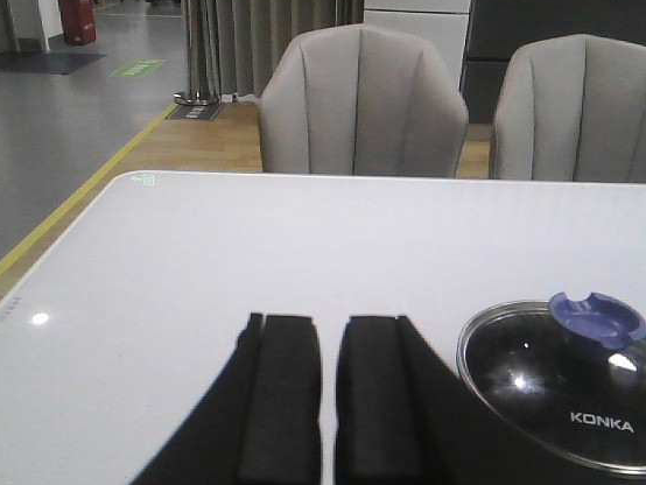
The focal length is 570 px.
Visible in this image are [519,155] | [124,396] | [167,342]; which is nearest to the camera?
[124,396]

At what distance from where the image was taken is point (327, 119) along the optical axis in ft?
4.47

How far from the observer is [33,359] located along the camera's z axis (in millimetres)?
534

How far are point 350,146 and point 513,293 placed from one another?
82.4cm

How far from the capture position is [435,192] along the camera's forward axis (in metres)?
0.88

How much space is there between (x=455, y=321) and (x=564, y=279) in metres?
0.17

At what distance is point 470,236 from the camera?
0.77 metres

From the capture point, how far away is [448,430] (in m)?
0.08

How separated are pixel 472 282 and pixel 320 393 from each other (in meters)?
0.59

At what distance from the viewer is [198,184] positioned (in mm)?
885

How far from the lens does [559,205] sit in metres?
0.85

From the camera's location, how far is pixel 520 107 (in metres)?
1.28

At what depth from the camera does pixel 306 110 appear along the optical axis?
1.34m

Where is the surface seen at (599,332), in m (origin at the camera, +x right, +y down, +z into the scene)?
(0.179, 0.058, 0.372)

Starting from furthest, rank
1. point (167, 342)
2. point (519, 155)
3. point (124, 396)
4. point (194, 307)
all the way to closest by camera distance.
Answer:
1. point (519, 155)
2. point (194, 307)
3. point (167, 342)
4. point (124, 396)

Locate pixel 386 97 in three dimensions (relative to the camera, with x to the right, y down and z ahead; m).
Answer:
(0.152, -0.347, 1.351)

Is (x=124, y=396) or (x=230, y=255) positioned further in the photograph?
(x=230, y=255)

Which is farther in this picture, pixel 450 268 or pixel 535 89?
pixel 535 89

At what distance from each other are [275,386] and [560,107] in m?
1.40

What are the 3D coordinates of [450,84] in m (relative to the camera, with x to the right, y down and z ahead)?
(0.292, -0.361, 1.291)

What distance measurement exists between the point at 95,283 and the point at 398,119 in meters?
0.90

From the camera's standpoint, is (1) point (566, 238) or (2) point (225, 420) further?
(1) point (566, 238)
